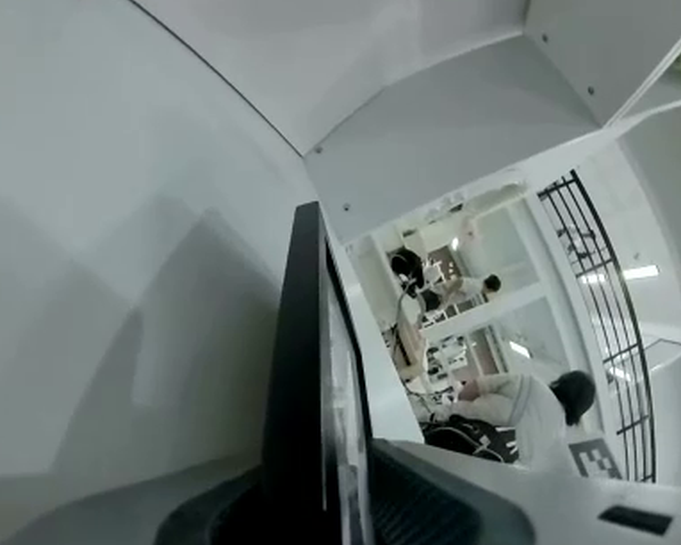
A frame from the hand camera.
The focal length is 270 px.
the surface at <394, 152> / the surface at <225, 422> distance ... 455 millimetres
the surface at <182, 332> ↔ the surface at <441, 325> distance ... 3829 millimetres
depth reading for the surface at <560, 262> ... 3076 millimetres
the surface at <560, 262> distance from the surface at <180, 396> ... 4256 millimetres
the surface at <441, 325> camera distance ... 3567 millimetres
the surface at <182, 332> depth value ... 99 millimetres
